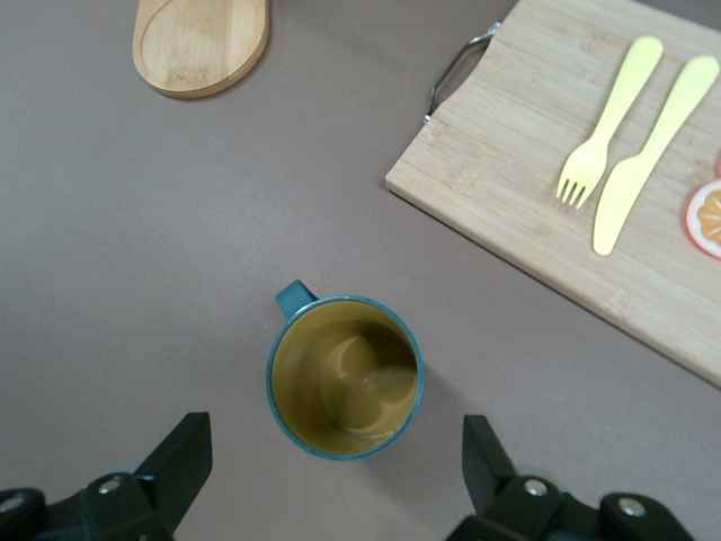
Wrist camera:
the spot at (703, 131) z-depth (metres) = 0.310
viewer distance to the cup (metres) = 0.315
